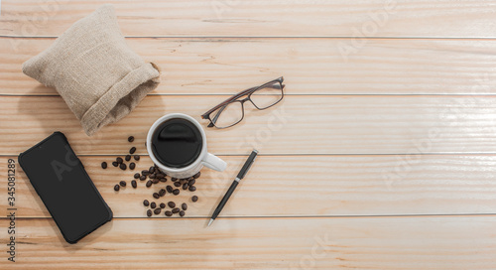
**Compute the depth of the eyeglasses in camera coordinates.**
Approx. 70.0 centimeters

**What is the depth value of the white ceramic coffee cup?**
Approx. 59.8 centimeters

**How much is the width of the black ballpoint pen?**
Approx. 1.0 centimeters

